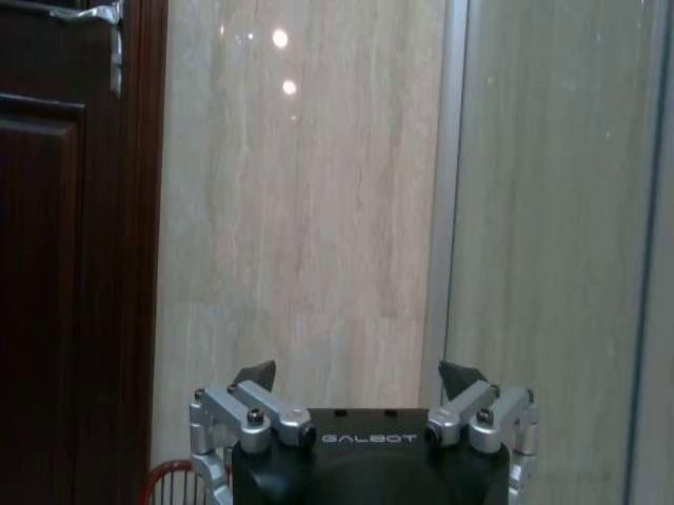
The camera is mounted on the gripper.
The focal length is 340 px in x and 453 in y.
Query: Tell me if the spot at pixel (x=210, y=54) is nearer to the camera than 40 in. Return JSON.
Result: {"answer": true}
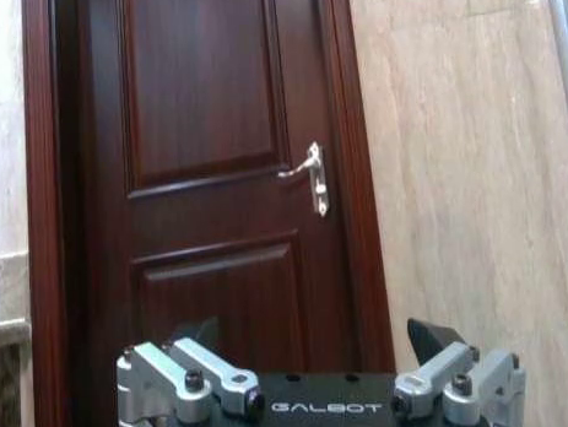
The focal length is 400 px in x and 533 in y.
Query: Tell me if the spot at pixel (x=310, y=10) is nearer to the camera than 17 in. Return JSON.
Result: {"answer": false}
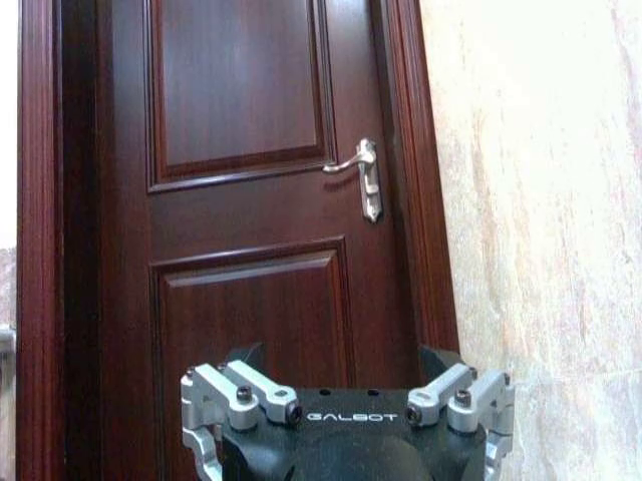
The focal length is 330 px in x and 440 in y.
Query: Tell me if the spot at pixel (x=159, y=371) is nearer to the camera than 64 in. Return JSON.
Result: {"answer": true}
